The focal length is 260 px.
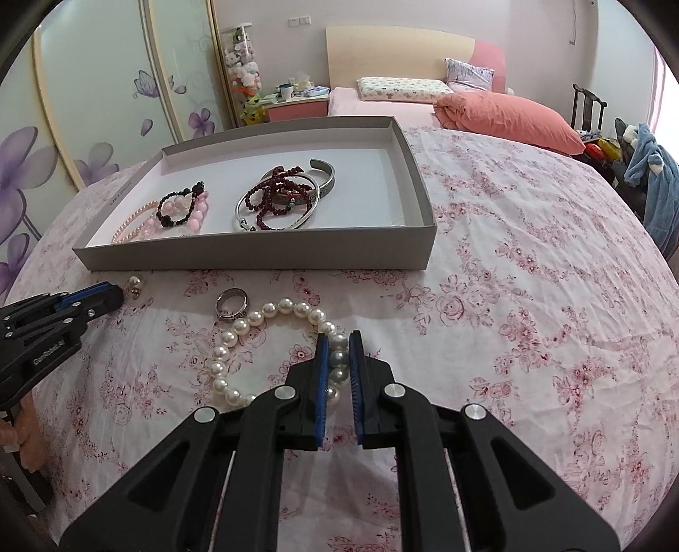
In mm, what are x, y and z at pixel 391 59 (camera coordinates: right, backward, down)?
(405, -1470, -1655)

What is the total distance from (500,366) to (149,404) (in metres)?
0.196

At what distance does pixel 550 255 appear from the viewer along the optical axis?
0.157 metres

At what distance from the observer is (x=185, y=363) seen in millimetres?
125

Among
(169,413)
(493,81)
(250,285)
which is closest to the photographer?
(169,413)

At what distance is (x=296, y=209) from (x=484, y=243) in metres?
0.146

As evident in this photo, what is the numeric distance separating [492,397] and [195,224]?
23.4 centimetres

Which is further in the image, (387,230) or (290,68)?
(290,68)

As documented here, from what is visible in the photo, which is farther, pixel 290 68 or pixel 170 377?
pixel 290 68

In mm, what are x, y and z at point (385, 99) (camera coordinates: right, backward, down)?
(298, -1388, -1132)

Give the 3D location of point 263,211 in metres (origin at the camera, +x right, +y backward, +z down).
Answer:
(-0.059, -0.197, -0.050)

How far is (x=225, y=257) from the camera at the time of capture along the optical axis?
0.504 ft

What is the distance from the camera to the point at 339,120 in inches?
10.54

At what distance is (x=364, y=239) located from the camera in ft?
0.448

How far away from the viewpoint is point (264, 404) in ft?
0.222

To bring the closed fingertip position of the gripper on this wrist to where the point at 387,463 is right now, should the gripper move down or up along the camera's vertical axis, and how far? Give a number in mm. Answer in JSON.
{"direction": "down", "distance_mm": 44}

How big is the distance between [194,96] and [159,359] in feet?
6.281

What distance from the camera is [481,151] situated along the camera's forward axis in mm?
273

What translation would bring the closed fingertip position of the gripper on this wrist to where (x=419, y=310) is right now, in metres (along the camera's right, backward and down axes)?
(0.043, -0.010, -0.017)

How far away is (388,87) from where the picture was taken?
137.1 cm

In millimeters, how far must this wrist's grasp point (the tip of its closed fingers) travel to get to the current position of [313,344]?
14

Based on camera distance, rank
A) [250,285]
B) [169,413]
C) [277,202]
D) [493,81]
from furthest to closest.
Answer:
[493,81], [277,202], [250,285], [169,413]

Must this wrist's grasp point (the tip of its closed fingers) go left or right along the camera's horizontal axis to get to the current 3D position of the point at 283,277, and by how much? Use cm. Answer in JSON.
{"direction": "left", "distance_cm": 3.5}

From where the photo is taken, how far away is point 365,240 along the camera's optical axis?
0.137 m

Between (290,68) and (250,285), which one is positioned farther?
(290,68)

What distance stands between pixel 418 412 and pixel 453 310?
8.7 centimetres

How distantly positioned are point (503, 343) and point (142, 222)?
1.093ft
